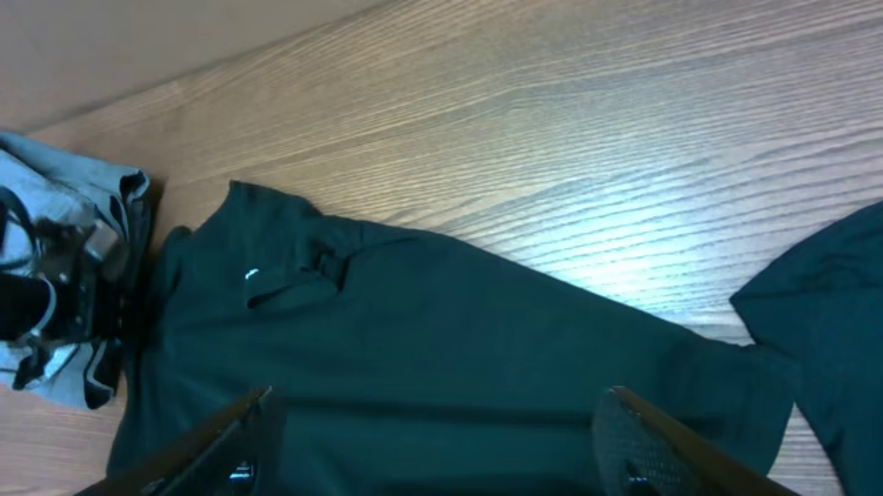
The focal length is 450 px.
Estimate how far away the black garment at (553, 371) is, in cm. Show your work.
True size: about 63.4 cm
Endpoints: (151, 326), (793, 399)
Size in the image = sqrt((793 - 151)^2 + (399 - 326)^2) = 646 px
Depth = focal length * true size / size in the image = 450 * 63.4 / 646 = 44.2 cm
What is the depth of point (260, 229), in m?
0.505
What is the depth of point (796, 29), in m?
0.355
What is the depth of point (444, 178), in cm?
44.3
